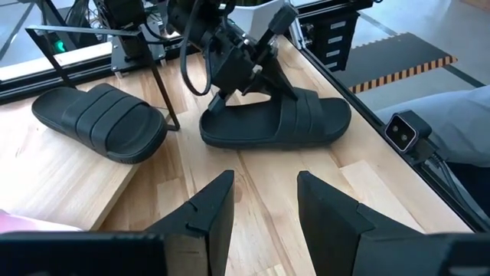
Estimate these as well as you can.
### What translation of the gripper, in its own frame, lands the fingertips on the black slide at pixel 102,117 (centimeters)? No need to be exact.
left 21 cm / down 3 cm / forward 24 cm

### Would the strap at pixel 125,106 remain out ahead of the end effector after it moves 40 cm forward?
no

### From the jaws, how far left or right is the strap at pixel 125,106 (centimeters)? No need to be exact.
left 19 cm

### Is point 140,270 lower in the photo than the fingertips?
yes

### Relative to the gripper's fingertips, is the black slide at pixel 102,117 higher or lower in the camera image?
higher

